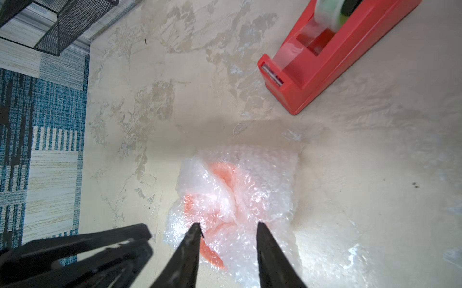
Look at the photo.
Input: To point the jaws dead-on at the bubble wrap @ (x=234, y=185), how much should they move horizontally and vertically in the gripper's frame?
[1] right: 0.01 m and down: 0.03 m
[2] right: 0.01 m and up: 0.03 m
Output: [1]
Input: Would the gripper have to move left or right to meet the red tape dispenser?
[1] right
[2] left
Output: [1]
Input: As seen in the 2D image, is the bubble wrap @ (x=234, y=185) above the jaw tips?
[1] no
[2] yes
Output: [2]
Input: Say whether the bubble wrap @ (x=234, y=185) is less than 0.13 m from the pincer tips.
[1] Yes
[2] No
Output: [1]
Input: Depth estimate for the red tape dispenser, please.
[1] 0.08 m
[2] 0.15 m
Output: [2]
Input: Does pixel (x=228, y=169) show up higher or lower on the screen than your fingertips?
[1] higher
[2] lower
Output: [1]
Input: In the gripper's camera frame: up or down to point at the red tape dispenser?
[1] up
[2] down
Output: [1]
